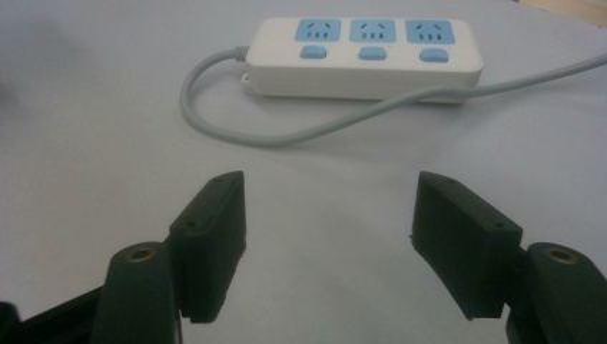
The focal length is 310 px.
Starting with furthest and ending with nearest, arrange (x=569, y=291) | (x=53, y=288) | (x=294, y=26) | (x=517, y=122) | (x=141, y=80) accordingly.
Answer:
(x=141, y=80) > (x=294, y=26) > (x=517, y=122) > (x=53, y=288) > (x=569, y=291)

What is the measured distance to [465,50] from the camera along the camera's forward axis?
215 millimetres

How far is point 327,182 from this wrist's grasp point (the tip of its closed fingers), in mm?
97

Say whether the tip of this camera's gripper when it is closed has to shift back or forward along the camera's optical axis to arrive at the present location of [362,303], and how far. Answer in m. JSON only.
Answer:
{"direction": "forward", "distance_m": 0.056}

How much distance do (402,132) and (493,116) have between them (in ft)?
0.223

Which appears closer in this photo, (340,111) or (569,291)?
(569,291)

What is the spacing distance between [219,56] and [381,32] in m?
0.131

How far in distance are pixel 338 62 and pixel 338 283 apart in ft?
0.471

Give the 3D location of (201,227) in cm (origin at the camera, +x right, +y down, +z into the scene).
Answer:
(-2.3, 1.3, 7.1)

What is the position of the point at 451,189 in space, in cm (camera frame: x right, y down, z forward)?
(4.2, 0.5, 8.7)

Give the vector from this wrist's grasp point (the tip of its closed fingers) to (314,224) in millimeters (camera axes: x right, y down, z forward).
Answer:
(-2, 26, 82)

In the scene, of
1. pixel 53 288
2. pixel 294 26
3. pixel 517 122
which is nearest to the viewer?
pixel 53 288

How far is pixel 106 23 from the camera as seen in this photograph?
33.1 centimetres

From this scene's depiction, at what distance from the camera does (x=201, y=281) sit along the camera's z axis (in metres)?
0.071

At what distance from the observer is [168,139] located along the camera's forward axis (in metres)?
0.240

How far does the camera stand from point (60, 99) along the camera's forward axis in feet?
0.897

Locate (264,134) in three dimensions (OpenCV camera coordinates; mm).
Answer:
(-29, -28, 234)

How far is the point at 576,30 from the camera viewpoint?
27.1cm

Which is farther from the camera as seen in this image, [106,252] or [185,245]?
[106,252]

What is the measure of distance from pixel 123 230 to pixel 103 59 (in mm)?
190

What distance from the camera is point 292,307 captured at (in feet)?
0.561

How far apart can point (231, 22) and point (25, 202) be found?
0.234 meters

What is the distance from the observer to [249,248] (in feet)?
0.622

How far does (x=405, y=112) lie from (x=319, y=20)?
0.102 metres

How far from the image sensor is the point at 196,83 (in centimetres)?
26.8

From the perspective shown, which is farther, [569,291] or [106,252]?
[106,252]

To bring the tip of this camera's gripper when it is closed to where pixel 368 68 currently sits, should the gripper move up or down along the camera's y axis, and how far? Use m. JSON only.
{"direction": "up", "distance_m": 0.077}
